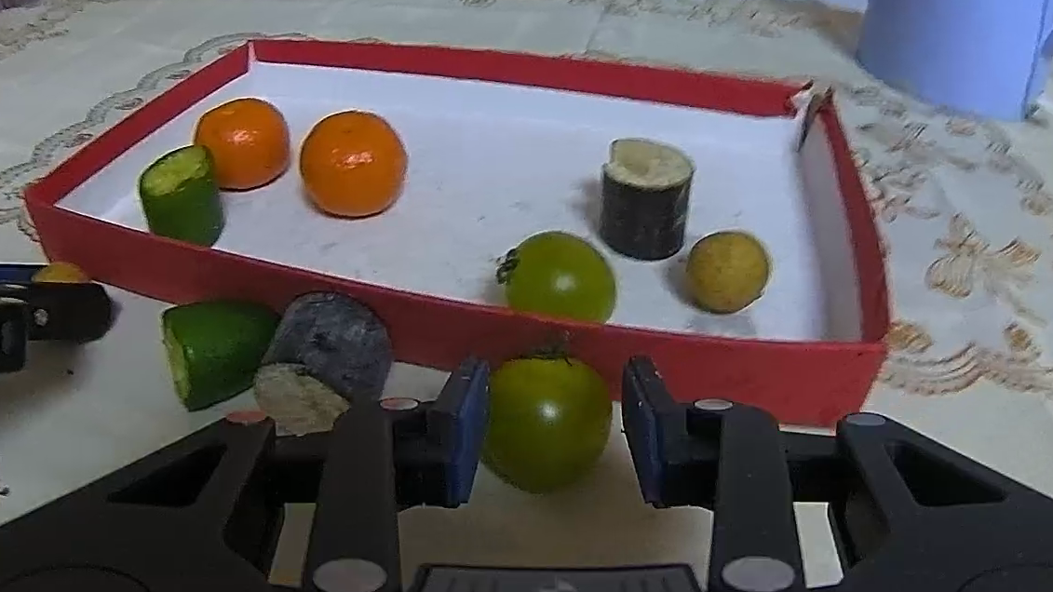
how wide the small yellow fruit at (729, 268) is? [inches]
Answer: 1.2 in
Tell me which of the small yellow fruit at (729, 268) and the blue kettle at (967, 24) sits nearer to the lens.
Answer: the small yellow fruit
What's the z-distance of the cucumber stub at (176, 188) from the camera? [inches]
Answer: 9.3 in
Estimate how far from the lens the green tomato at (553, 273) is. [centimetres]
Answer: 21.0 cm
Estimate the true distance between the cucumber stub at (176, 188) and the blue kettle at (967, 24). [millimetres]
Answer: 478 mm
